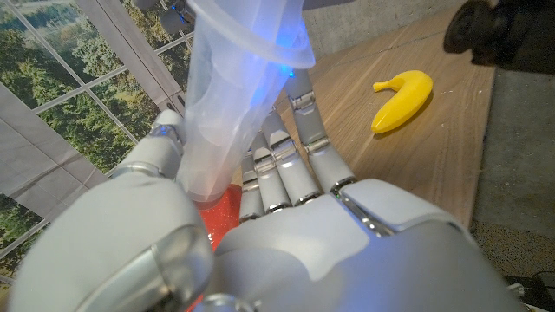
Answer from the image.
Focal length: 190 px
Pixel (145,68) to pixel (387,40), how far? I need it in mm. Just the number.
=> 779
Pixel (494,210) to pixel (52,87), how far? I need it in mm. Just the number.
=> 1533
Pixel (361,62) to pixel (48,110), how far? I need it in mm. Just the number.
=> 836
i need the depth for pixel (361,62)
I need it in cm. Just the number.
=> 57.9
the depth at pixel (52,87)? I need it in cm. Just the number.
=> 47.9
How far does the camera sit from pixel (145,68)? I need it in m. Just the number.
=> 0.606
